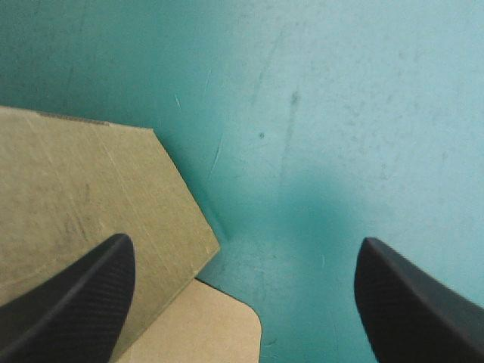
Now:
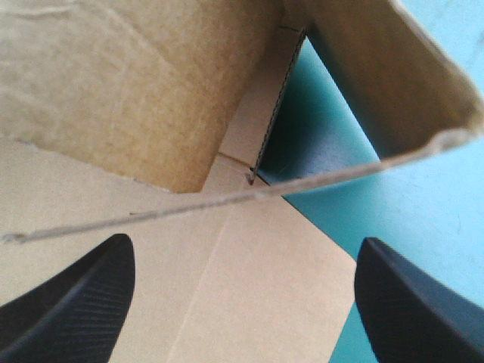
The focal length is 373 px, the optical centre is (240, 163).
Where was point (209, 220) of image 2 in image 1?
hidden
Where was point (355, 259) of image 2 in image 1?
[253, 308]
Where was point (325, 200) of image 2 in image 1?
[218, 265]
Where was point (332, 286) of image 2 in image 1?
[242, 338]
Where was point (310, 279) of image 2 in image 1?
[223, 337]
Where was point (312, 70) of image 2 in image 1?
[178, 155]
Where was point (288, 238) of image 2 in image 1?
[196, 307]
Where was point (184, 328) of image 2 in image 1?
out of view
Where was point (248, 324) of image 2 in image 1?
out of view
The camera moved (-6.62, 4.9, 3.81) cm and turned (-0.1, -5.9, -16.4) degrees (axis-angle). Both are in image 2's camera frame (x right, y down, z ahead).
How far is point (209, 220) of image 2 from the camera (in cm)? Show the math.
Match in image 1: hidden, so can't triangulate
Depth by eye: about 26.9 cm
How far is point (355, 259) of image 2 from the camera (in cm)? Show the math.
Match in image 1: (253, 308)
Lens distortion: small
With the camera's turn undone = (253, 308) rotated by (0.1, 5.9, 16.4) degrees = (249, 311)
Parallax in x = 249 - 355 = -106 px
Pixels from centre = 249 - 240 = 9 px
Depth = (focal length * move right - pixels from centre * move ahead) / parallax = (373 * (-6.62) - 9 * 3.81) / (-106) = (-2469.26 - 34.29) / (-106) = -2503.55 / (-106) = 23.6 cm
